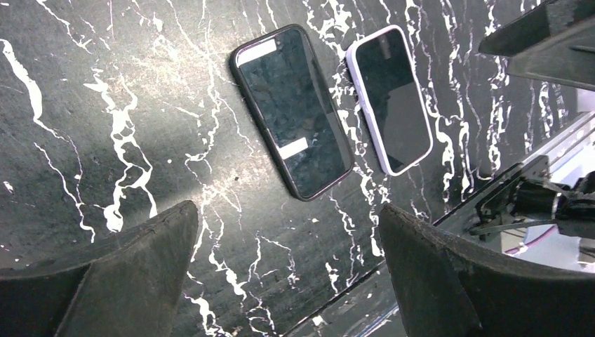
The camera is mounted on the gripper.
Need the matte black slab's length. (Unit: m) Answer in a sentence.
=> At its longest, the matte black slab measures roughly 0.151 metres.
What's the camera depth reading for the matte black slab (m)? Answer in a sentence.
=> The matte black slab is at a depth of 0.271 metres.
